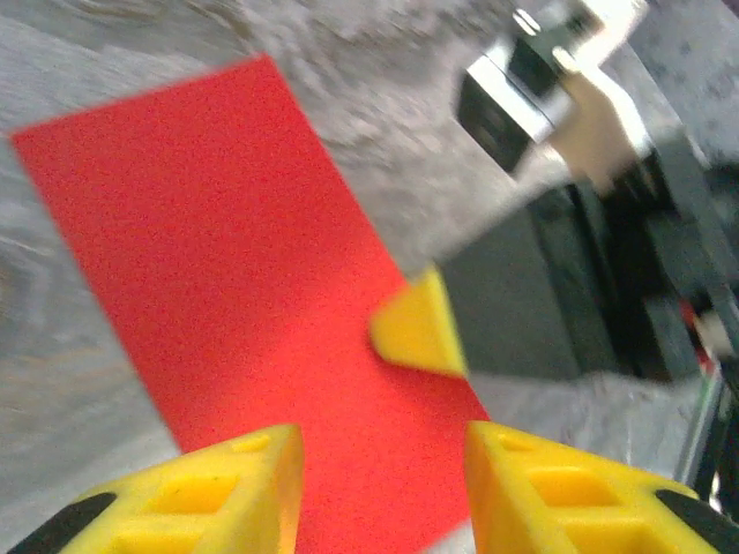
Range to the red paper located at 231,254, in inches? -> 7.0
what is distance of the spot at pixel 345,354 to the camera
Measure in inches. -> 7.2
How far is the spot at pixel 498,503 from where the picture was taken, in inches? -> 2.7
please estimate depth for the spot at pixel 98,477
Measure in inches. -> 5.4
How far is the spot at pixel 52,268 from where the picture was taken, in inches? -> 5.8
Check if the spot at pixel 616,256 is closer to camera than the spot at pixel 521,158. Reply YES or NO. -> YES.
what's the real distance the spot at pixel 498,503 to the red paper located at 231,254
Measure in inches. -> 5.5
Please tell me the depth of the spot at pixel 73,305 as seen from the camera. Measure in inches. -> 5.8
